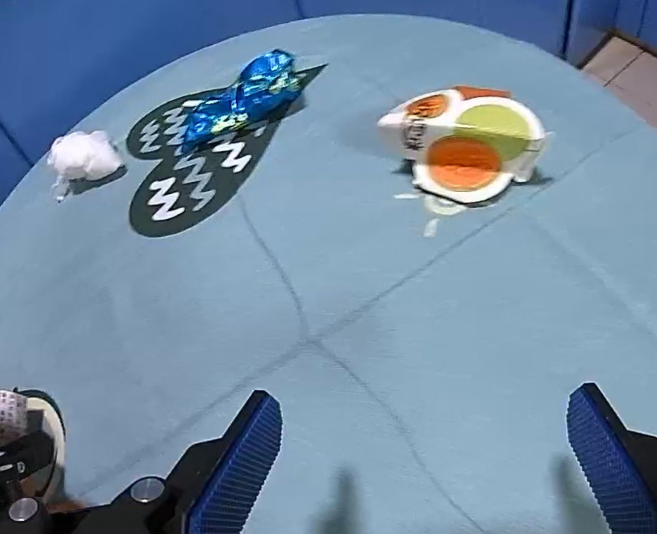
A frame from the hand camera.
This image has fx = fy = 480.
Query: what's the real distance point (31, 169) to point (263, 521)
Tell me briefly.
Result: 0.371 metres
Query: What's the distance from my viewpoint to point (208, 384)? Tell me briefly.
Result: 0.207 metres, roughly.
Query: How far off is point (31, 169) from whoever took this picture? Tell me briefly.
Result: 0.370 metres from the camera.
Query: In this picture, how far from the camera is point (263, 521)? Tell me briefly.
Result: Depth: 0.168 metres.
